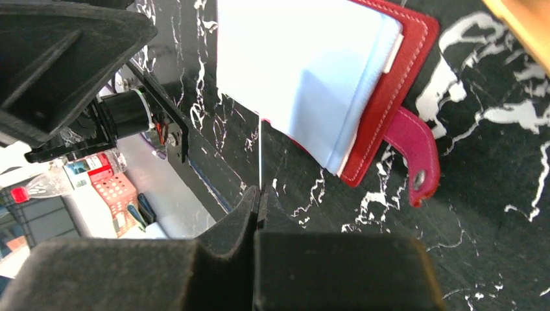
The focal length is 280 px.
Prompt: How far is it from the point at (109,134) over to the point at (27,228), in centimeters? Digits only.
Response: 240

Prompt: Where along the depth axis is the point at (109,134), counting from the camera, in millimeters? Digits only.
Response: 365

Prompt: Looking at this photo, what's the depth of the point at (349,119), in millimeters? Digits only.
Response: 158

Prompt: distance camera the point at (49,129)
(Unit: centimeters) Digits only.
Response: 14

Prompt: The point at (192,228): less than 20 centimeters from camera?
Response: nope

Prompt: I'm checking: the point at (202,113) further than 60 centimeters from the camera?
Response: nope

